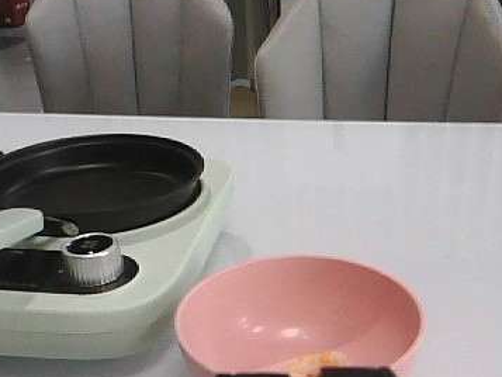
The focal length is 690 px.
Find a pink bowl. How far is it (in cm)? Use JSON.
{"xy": [266, 312], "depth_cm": 42.0}
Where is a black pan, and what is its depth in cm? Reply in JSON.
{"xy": [113, 180], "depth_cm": 55.9}
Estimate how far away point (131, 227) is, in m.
0.462
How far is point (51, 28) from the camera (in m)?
1.643
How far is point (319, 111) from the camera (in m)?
1.318
